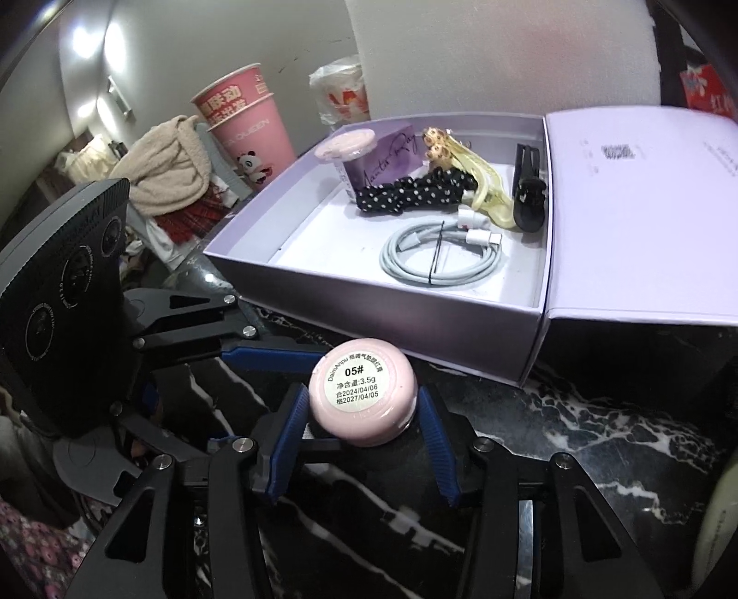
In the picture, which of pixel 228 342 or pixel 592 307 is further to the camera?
pixel 228 342

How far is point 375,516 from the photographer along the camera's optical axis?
104 mm

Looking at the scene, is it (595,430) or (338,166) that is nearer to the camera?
(595,430)

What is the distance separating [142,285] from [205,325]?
982 mm

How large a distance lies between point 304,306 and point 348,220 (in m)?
0.109

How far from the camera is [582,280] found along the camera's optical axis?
2.78 inches

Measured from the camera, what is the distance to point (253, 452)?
0.072m

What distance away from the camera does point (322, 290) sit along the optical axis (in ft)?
0.436

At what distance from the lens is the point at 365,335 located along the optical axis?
15.7cm

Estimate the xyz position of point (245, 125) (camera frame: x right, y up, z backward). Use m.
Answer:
(-0.121, 0.193, -0.224)

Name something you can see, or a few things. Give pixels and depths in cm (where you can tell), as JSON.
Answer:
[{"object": "yellow clip", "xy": [485, 184], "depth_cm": 16.6}, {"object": "black clip", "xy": [528, 194], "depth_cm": 14.8}, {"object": "compact", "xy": [362, 399], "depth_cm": 11.2}, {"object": "polka-dot hair tie", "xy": [411, 194]}, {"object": "white cable", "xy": [443, 258]}, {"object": "purple carton", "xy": [392, 160], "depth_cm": 23.6}]

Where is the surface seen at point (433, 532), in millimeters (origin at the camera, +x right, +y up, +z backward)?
(29, -92, -92)

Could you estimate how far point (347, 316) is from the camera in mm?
147

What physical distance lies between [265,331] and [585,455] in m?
0.207

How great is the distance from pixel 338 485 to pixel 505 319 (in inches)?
4.10

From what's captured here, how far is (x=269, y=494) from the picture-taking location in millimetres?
62

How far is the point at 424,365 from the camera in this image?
0.142 meters
